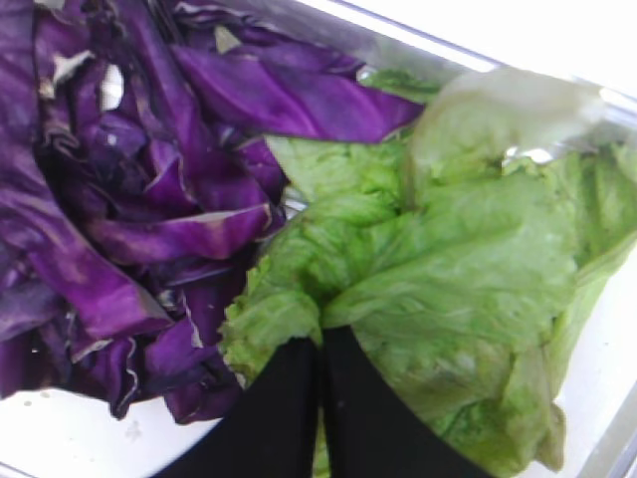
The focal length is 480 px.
1. Guess how far point x=589, y=365 is from the lens. Answer in a sentence.
By my estimate, point x=589, y=365 is 14.8 centimetres from the camera.
2. If you stretched a string from point x=20, y=153 straight to point x=372, y=379, how long would it be? Answer in a sentence.
The vector from point x=20, y=153 to point x=372, y=379 has a length of 10.1 centimetres.
3. If I'm looking through this camera, how far away is point x=532, y=180? Answer in a sentence.
Point x=532, y=180 sits 10.5 centimetres from the camera.
